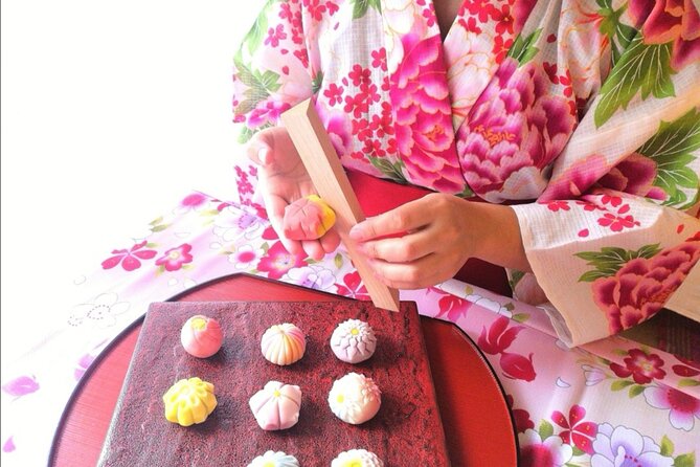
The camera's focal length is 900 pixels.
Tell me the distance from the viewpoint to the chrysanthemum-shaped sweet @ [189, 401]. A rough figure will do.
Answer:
I'd estimate 73 centimeters.
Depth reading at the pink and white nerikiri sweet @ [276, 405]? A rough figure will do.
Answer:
That's 73 centimeters.
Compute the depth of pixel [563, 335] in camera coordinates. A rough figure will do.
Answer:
Looks like 83 centimeters.
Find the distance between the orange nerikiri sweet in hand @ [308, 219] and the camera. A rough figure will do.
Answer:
About 79 centimeters from the camera.
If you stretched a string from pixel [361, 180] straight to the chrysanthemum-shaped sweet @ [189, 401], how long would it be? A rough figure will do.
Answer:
I'd say 35 centimeters.
